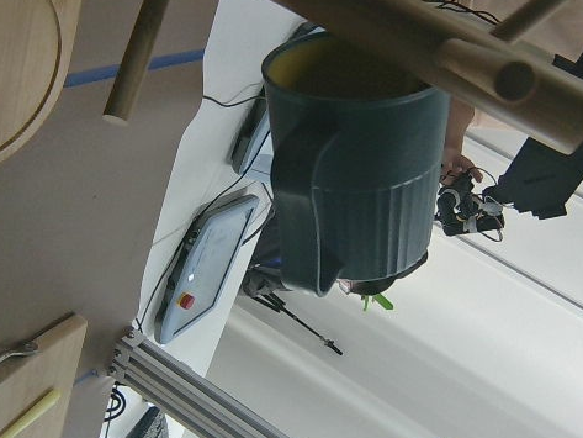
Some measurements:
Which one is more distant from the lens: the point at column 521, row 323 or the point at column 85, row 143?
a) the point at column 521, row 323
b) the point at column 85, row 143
a
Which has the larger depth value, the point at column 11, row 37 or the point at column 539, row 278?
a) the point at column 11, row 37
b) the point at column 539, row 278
b
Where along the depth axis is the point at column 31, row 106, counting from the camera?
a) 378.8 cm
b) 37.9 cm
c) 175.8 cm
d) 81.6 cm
b
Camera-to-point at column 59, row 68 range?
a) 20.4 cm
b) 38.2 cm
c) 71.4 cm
b
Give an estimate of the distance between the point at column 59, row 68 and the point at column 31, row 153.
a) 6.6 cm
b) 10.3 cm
a
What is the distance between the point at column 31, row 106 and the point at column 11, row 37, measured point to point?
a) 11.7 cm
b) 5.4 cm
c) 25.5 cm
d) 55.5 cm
b
